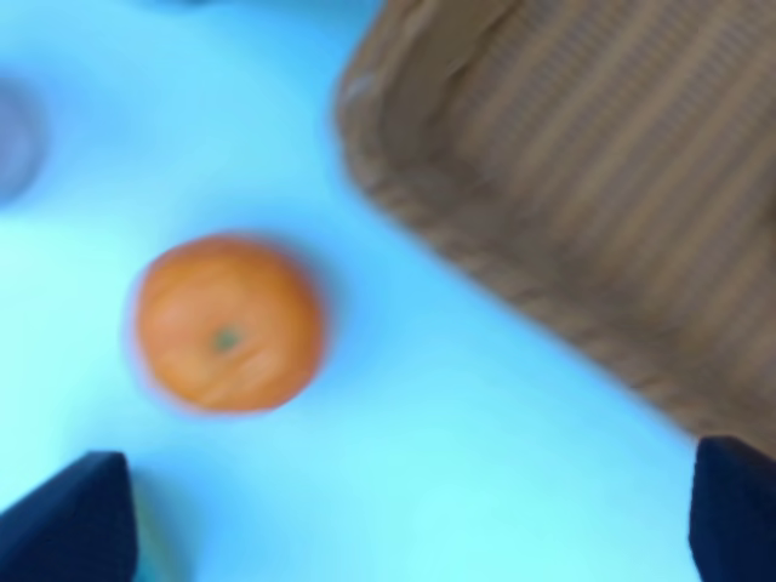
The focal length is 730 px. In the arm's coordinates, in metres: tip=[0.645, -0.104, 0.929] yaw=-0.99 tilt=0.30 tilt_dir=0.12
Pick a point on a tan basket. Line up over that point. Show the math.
Tan basket: at (577, 150)
Spot straight below the gripper: (335, 310)
Gap right in the image ≈ 0.097 m
Gap up in the image ≈ 0.066 m
Image right, in the arm's axes = (cos(yaw), sin(yaw)) = (cos(-0.99), sin(-0.99)) = (0.549, -0.836)
Image up, in the arm's axes = (-sin(yaw), cos(yaw)) = (0.836, 0.549)
Move = gap right · image right + gap up · image up = 0.097 · (0.549, -0.836) + 0.066 · (0.836, 0.549) = (0.108, -0.045) m
New position = tip + move = (0.645, -0.104) + (0.108, -0.045) = (0.753, -0.149) m
Distance to move = √(0.108² + (-0.045)²) = 0.117 m
Lined up before the move (within 0.02 m)? 0.117 ≥ 0.02, so no
